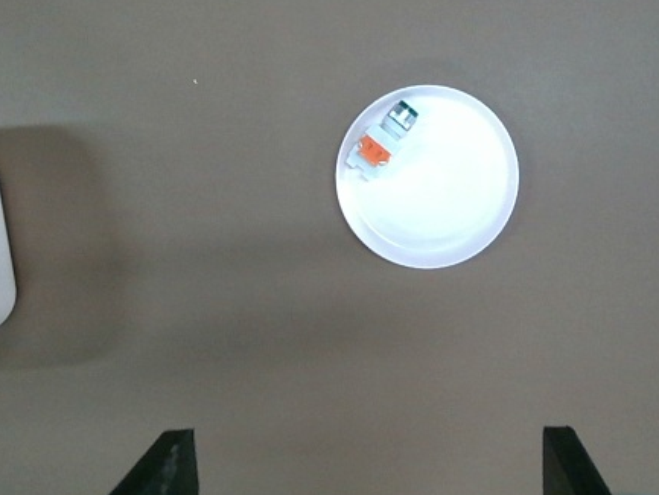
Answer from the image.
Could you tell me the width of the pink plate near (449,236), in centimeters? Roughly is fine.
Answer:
I'd estimate 19 cm.
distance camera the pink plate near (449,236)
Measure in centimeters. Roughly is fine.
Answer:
About 61 cm from the camera.
